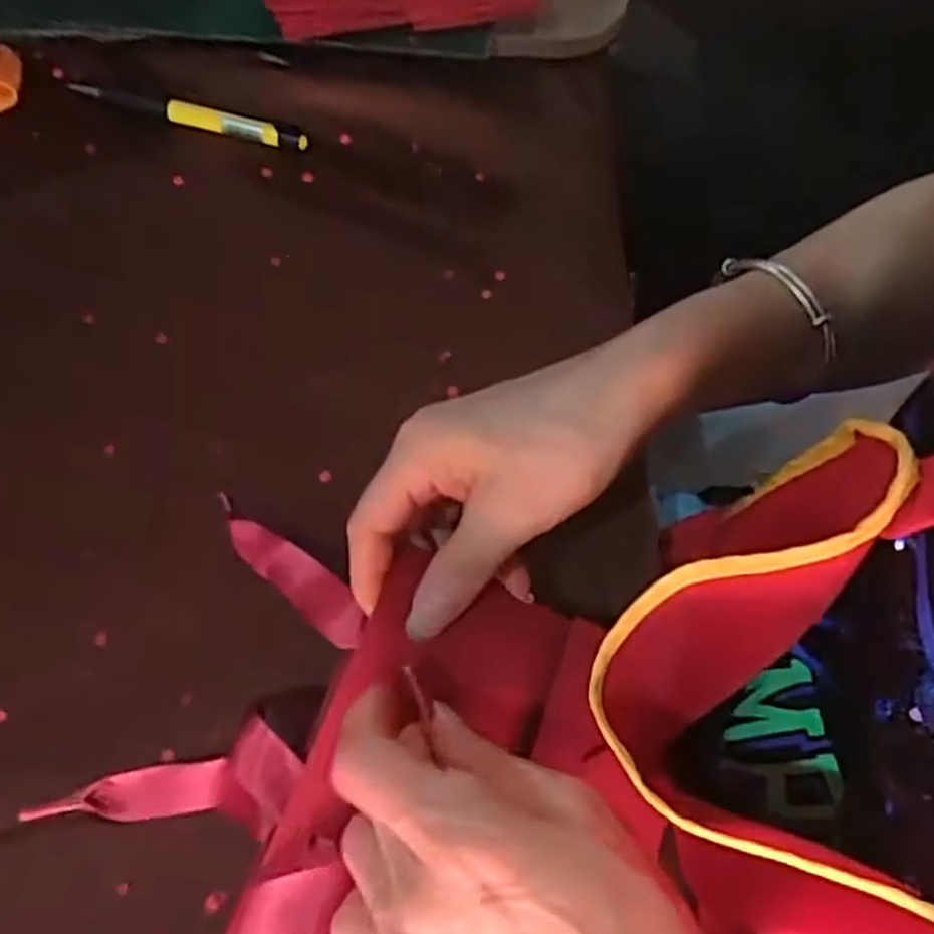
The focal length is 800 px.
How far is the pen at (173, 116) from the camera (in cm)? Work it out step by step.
Edges: (67, 86), (308, 143)
True size across the line of sight ≈ 12.9 cm
Size in pixels = √((308 − 67)² + (143 − 86)²) = 248 px
Distance from the camera = focal length × true size ÷ size in pixels = 800 × 12.9 ÷ 248 = 41.6 cm
